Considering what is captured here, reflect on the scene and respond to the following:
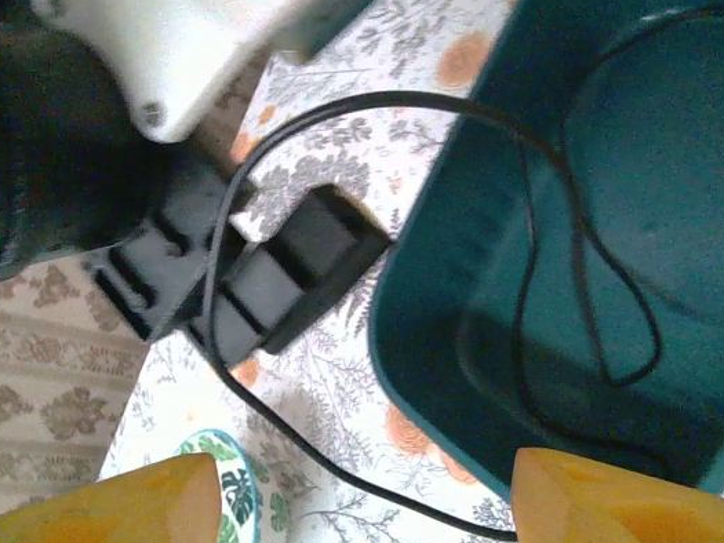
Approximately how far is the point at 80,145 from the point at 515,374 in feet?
0.731

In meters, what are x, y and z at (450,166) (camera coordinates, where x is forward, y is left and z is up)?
(0.263, -0.043, 0.051)

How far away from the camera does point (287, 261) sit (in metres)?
0.159

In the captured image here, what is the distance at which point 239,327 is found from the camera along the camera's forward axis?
0.165 m

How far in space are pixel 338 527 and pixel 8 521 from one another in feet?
0.956

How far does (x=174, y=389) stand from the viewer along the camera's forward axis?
51.6 centimetres

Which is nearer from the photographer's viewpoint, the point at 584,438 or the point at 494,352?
the point at 584,438

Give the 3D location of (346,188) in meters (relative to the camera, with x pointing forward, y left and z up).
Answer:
(0.416, 0.012, 0.064)

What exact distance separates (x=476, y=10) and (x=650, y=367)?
26.5 centimetres

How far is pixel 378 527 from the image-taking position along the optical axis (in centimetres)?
30.9

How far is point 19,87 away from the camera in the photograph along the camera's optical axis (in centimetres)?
11.0

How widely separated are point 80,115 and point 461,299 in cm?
21.8

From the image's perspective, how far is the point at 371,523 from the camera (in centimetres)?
31.3

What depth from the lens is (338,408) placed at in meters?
0.358

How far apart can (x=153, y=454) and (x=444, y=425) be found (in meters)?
0.381

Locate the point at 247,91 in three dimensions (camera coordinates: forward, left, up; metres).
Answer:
(0.646, 0.138, 0.216)

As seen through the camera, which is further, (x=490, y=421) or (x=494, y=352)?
(x=494, y=352)

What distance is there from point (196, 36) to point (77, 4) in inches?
1.45

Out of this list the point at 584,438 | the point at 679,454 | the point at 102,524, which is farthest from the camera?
the point at 584,438

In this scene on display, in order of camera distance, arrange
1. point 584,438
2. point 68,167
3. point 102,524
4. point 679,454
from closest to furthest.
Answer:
point 102,524, point 68,167, point 679,454, point 584,438

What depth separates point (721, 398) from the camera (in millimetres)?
208

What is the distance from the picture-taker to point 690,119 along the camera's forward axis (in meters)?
0.247

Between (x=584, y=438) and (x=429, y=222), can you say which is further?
(x=429, y=222)
